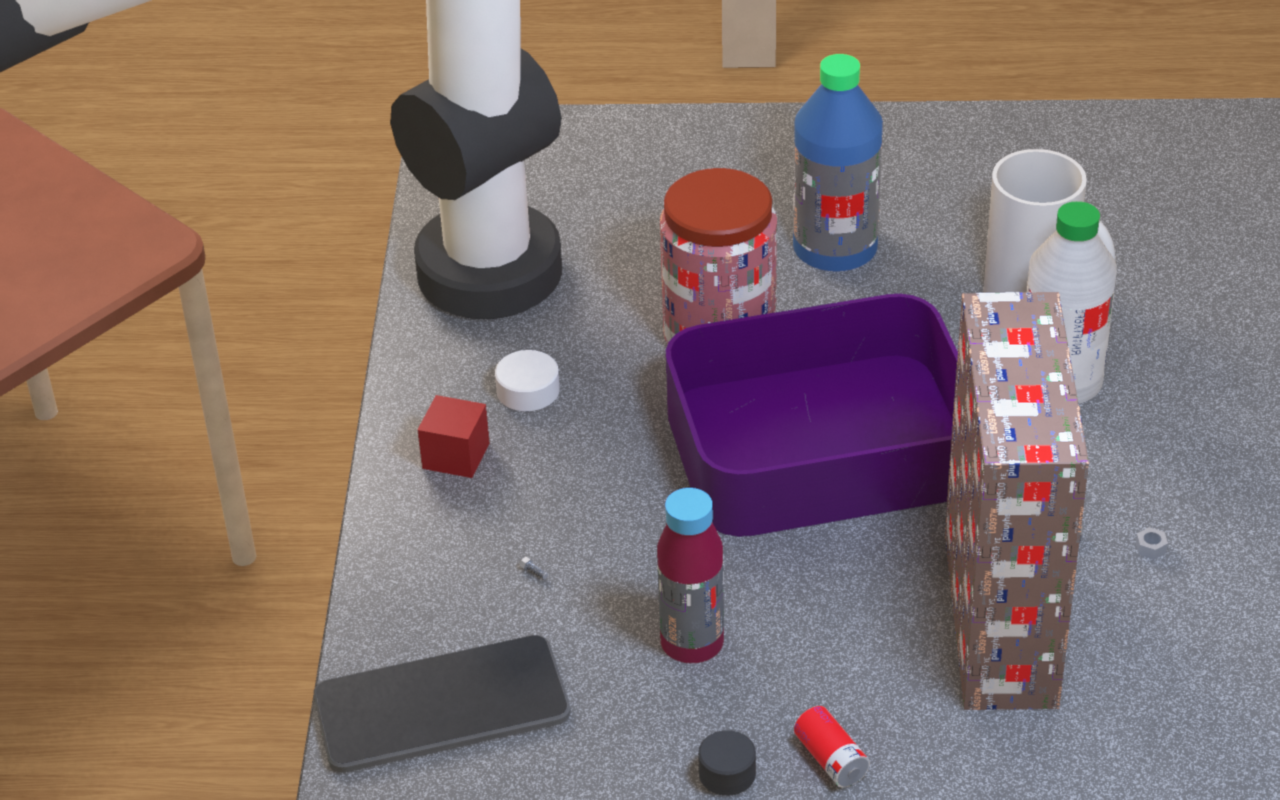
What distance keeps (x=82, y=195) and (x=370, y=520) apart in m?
1.034

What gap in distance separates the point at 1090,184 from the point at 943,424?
32.4cm

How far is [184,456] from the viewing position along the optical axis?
120.84 inches

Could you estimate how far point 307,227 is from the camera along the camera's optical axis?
339.9cm

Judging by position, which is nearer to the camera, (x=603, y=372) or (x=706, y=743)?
(x=706, y=743)

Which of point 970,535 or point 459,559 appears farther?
point 459,559

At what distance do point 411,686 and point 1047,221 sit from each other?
0.592m

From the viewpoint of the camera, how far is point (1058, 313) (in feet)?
5.265

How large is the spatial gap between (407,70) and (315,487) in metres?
0.873

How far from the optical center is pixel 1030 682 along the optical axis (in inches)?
64.31

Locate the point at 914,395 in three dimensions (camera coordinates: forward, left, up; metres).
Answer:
(1.879, -0.204, 0.003)

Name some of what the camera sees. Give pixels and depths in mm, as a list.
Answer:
- bin [815,412]: 1868 mm
- bottle [837,171]: 1929 mm

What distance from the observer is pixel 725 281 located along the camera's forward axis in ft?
6.068

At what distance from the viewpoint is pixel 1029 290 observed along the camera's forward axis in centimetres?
183.0

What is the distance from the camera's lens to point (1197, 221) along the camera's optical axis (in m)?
2.028

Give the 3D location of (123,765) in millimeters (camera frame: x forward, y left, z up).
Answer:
(2709, 555, -393)

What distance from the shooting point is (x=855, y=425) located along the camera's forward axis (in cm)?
185.6

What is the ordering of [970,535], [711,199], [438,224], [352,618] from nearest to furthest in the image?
[970,535] < [352,618] < [711,199] < [438,224]
